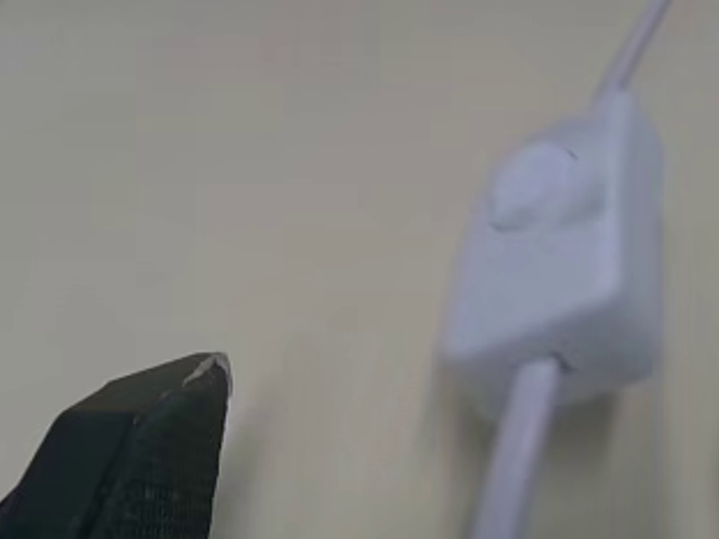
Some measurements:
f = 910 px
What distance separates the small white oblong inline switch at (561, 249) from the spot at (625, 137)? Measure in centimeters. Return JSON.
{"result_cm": 2.1}
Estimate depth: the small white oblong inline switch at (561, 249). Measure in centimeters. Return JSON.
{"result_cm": 10.5}
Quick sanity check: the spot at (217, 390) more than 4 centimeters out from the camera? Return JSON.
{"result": true}
